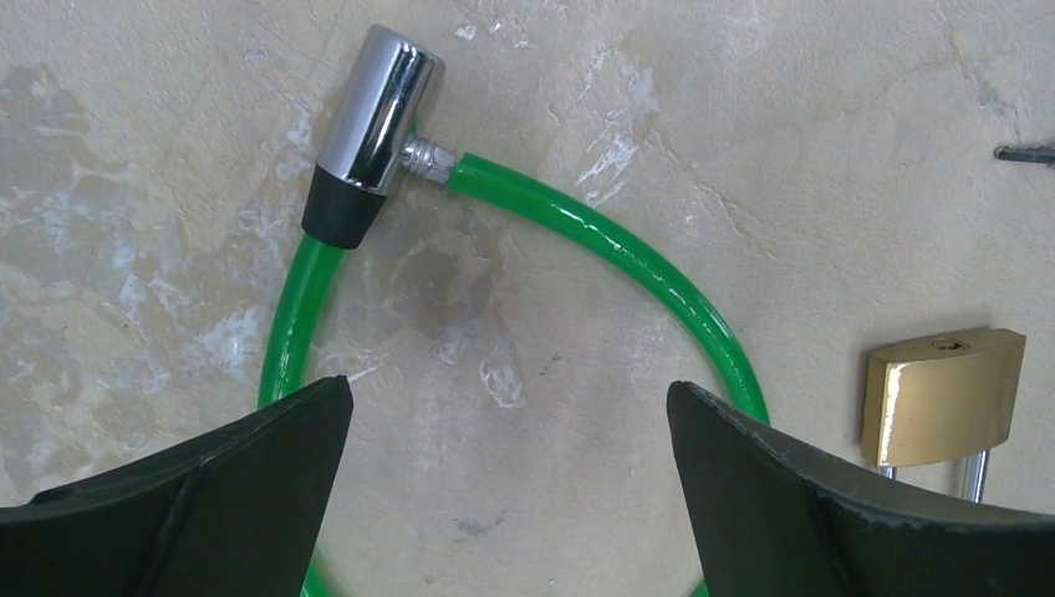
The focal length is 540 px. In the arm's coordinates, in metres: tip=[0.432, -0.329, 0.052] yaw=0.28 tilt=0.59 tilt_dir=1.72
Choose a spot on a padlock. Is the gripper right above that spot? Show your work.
Padlock: at (943, 378)
Going straight down, the gripper lands at: (502, 349)
Gap right in the picture ≈ 0.156 m
Gap up in the picture ≈ -0.012 m
Picture right, in the arm's axes = (cos(yaw), sin(yaw)) = (cos(0.28), sin(0.28)) = (0.961, 0.276)
Picture up, in the arm's axes = (-sin(yaw), cos(yaw)) = (-0.276, 0.961)
Move = gap right · picture right + gap up · picture up = 0.156 · (0.961, 0.276) + (-0.012) · (-0.276, 0.961) = (0.153, 0.032) m
Goal = tip + move = (0.432, -0.329) + (0.153, 0.032) = (0.585, -0.297) m
Distance to move = √(0.153² + 0.032²) = 0.156 m
Lined up (within 0.02 m)? 0.156 ≥ 0.02, so no
